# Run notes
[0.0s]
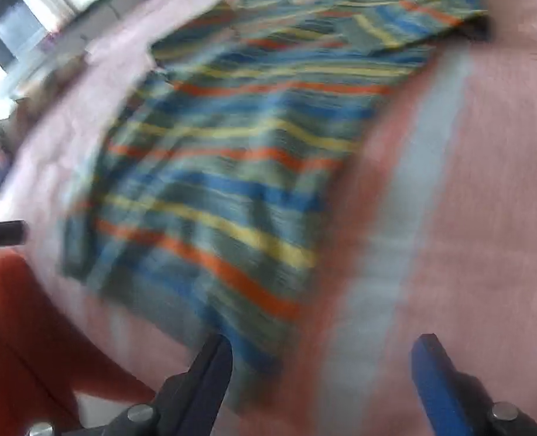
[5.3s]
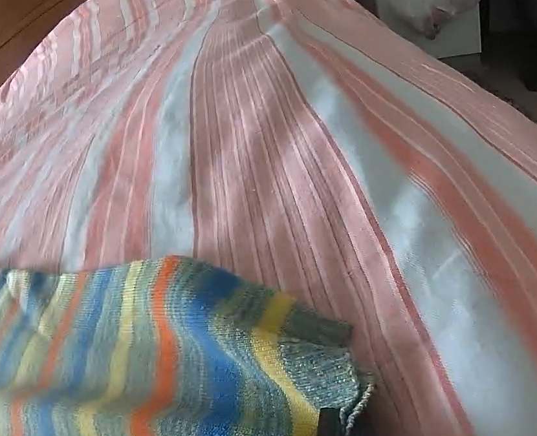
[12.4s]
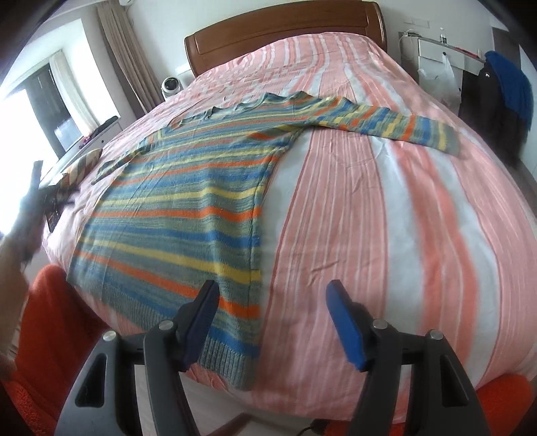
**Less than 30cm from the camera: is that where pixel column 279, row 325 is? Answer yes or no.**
Yes.

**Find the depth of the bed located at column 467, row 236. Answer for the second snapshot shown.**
14.4cm.

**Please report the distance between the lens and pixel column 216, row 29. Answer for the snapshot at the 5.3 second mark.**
62.4cm.

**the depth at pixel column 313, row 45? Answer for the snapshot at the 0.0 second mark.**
32.0cm.

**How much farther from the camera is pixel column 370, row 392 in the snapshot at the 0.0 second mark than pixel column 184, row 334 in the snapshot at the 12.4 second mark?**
7.6cm.

